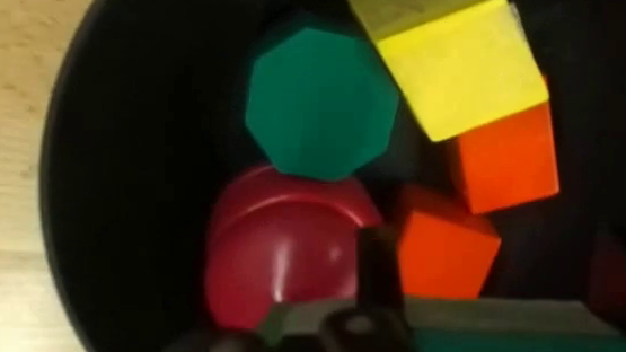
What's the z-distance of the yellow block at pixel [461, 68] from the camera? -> About 206 mm from the camera.
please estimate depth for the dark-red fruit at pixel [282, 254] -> Somewhere near 209 mm.
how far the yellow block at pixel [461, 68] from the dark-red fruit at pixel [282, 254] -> My estimate is 64 mm.
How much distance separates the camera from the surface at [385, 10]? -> Roughly 208 mm.
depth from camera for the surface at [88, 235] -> 200 mm or so.
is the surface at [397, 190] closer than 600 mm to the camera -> yes
